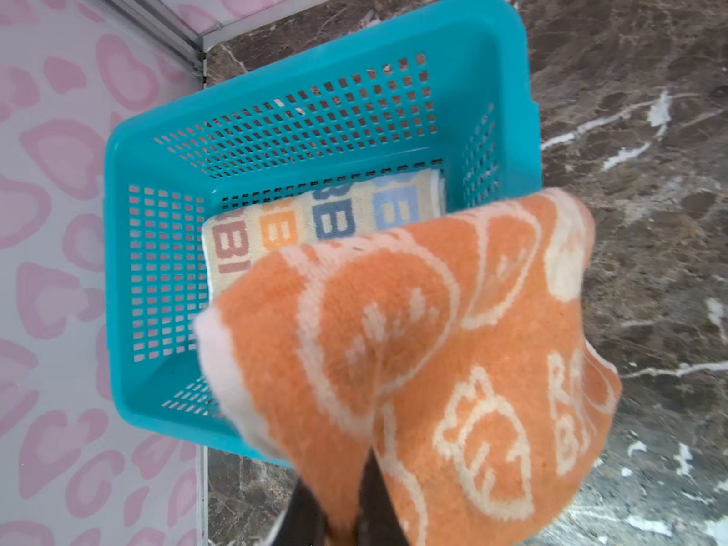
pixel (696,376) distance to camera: 22.8cm
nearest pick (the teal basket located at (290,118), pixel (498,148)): Pixel (498,148)
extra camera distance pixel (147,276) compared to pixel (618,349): 5.5cm
